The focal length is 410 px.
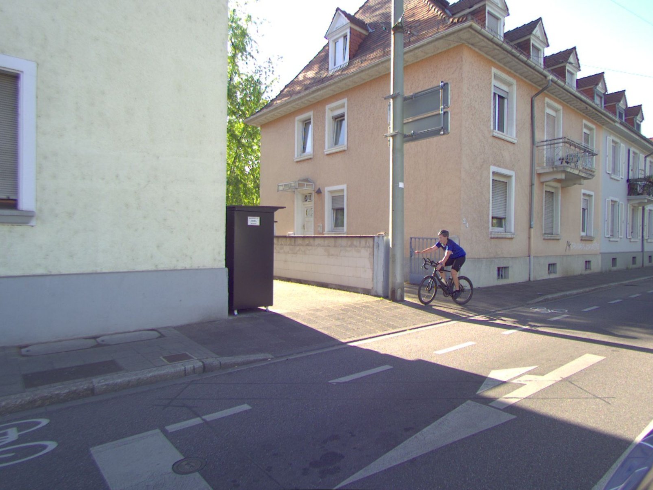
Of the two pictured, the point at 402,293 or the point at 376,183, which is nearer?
the point at 402,293

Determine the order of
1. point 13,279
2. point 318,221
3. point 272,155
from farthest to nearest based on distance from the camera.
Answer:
1. point 272,155
2. point 318,221
3. point 13,279

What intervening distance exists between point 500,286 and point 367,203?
534 cm

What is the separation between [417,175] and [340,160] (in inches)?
153

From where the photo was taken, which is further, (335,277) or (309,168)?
(309,168)

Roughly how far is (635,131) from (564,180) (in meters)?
9.34

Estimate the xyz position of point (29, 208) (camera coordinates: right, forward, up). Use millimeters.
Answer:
(-3961, 5395, 470)

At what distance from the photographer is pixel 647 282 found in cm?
1554

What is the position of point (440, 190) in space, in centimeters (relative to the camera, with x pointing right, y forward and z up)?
(358, 1268, 164)

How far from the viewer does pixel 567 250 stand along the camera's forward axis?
56.9ft

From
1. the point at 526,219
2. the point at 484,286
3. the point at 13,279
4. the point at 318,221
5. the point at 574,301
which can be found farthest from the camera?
the point at 318,221

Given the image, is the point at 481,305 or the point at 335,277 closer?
the point at 481,305

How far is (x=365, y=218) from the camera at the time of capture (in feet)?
49.9

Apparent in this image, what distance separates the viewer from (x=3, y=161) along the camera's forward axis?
5.35m

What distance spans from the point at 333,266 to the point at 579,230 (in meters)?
13.2

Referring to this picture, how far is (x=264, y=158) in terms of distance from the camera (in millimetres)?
20654

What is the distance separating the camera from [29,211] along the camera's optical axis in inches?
209

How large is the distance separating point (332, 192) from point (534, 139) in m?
7.92

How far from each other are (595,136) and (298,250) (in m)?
16.4

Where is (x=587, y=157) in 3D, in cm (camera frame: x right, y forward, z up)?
(1042, 1611, 336)

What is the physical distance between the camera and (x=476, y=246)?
497 inches

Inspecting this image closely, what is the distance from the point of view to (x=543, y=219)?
15767 mm

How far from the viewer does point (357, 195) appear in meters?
15.5
